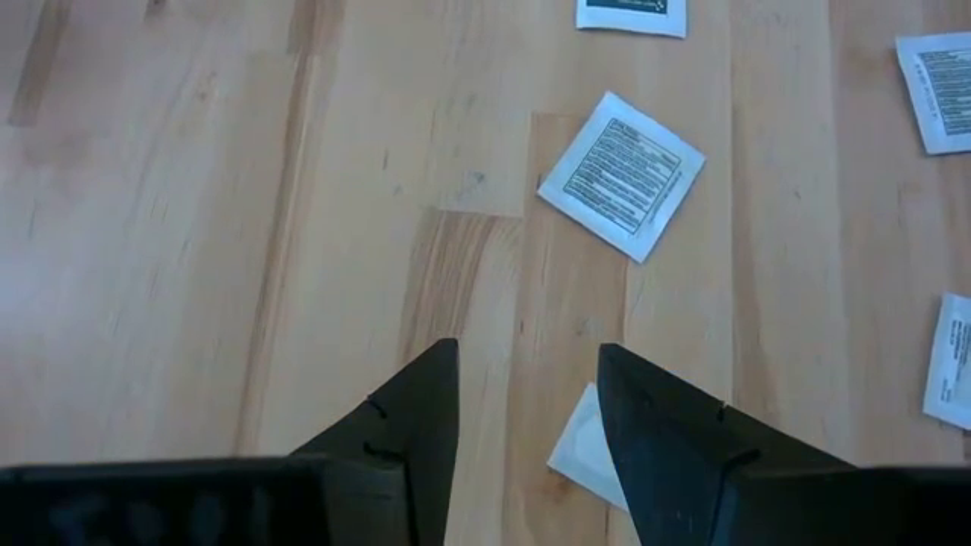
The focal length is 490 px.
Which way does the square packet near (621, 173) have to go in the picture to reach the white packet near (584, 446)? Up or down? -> Down
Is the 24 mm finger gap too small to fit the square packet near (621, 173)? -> Yes
